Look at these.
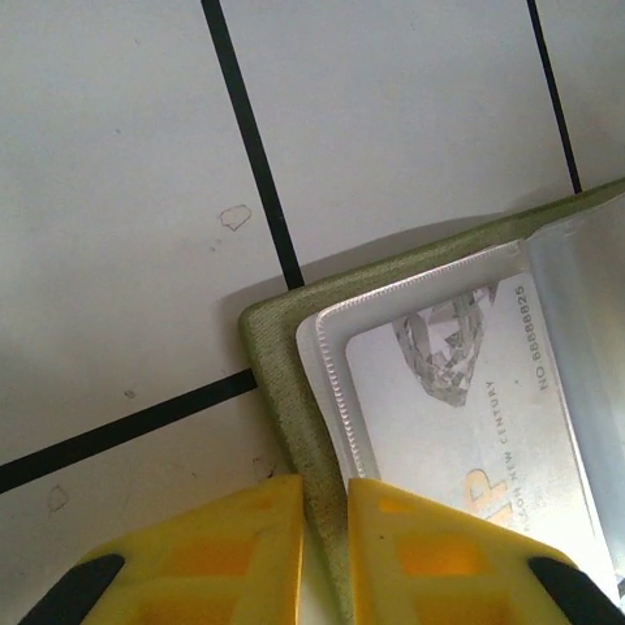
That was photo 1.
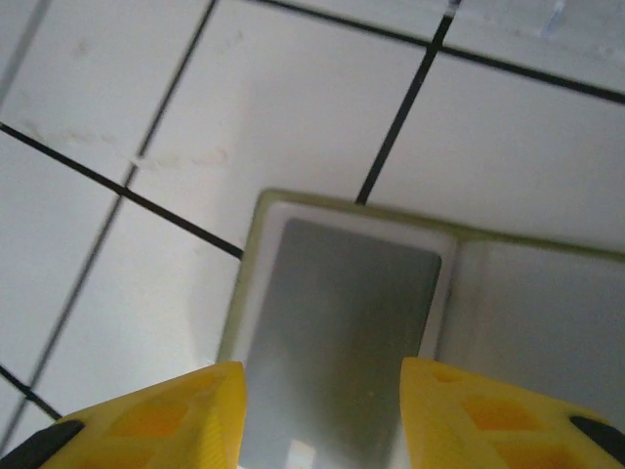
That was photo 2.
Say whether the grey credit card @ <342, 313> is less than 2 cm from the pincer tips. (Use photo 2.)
no

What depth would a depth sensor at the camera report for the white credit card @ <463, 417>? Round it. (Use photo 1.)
The camera is 11 cm from the white credit card @ <463, 417>.

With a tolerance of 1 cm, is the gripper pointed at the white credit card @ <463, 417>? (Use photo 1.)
no

